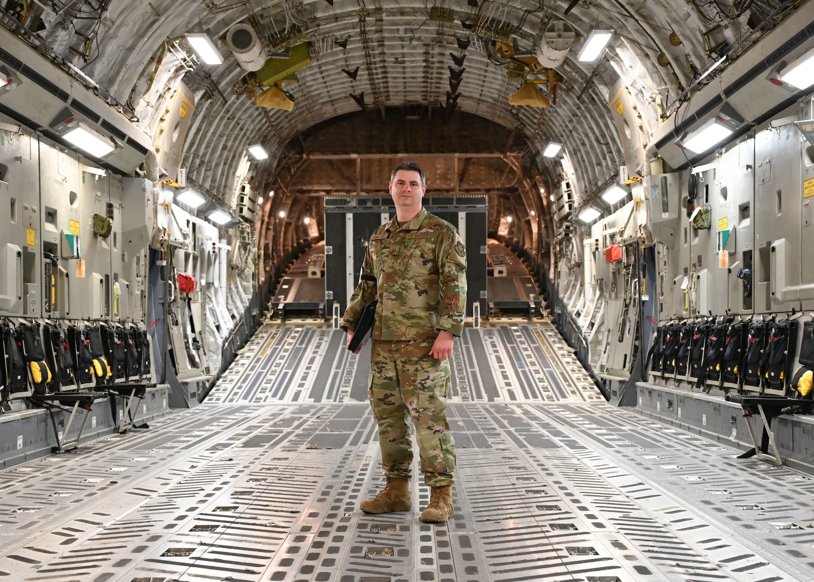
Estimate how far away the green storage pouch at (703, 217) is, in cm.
916.4
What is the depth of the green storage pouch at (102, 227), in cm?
950.8
